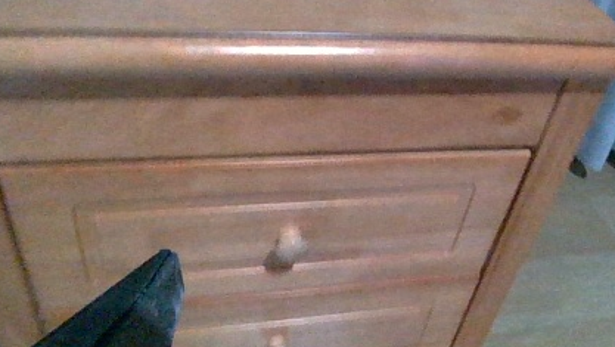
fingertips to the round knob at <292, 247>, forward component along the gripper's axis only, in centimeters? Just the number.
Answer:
28.2
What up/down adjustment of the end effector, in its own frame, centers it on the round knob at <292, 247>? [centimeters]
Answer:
down: 22.2
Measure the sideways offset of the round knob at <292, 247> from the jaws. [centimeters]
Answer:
left: 6.2
